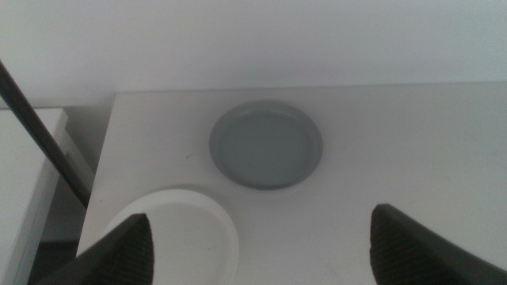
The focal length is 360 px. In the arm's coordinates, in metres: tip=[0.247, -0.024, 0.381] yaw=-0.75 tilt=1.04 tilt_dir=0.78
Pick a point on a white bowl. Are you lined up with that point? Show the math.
White bowl: pixel (178, 237)
Where the gripper would land if it went straight down: below the picture
Error right in the picture: about -0.091 m
Error up in the picture: about 0.162 m
Picture right, in the arm's axes = (cos(yaw), sin(yaw)) = (cos(-0.75), sin(-0.75)) = (0.732, -0.682)
Picture up, in the arm's axes = (-sin(yaw), cos(yaw)) = (0.682, 0.732)
Move = error right * picture right + error up * picture up = -0.091 * (0.732, -0.682) + 0.162 * (0.682, 0.732) = (0.044, 0.181) m
Goal = tip + move = (0.247, -0.024) + (0.044, 0.181) = (0.291, 0.157) m
Length of the move = sqrt(0.044^2 + 0.181^2) = 0.186 m
Lined up (within 0.02 m)? 0.186 >= 0.02, so no
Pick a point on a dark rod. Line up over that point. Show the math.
Dark rod: pixel (40, 126)
Where the gripper would land if it went straight down: below the picture
Error right in the picture: about -0.246 m
Error up in the picture: about 0.238 m
Picture right, in the arm's axes = (cos(yaw), sin(yaw)) = (cos(-0.75), sin(-0.75)) = (0.732, -0.682)
Picture up, in the arm's axes = (-sin(yaw), cos(yaw)) = (0.682, 0.732)
Move = error right * picture right + error up * picture up = -0.246 * (0.732, -0.682) + 0.238 * (0.682, 0.732) = (-0.018, 0.342) m
Goal = tip + move = (0.247, -0.024) + (-0.018, 0.342) = (0.229, 0.318) m
Length of the move = sqrt((-0.018)^2 + 0.342^2) = 0.342 m
Lined up to begin with (within 0.02 m)? 0.342 >= 0.02, so no
